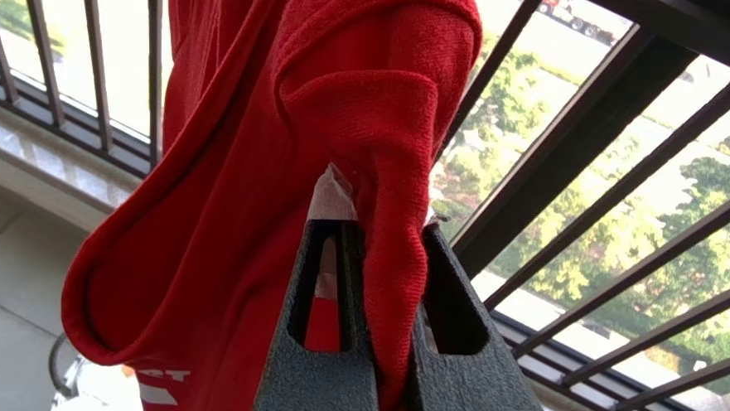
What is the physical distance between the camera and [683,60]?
0.644 meters

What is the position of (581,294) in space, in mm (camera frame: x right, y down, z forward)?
(387, 162, 1007)

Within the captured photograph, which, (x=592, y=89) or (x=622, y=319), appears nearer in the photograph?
(x=592, y=89)

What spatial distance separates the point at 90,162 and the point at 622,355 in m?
1.152

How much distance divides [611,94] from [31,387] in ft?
4.235

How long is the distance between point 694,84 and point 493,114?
0.252 metres

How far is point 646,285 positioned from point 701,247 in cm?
11.6

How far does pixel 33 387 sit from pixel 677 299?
1317 mm

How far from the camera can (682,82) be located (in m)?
0.664

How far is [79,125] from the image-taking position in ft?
3.727

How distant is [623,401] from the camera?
111.7cm

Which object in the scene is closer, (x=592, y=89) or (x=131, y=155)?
(x=592, y=89)

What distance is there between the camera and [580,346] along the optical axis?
112.2 centimetres

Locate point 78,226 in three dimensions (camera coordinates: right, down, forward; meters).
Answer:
(-0.719, 0.053, 1.288)

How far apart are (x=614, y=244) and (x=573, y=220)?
0.073 metres

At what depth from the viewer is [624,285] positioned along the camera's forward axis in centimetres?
91.1

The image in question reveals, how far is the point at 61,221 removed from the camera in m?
1.374

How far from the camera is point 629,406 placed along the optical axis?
110.4 cm

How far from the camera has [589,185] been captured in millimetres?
830

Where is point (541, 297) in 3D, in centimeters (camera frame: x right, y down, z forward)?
(32.6, 17.4, 103.8)
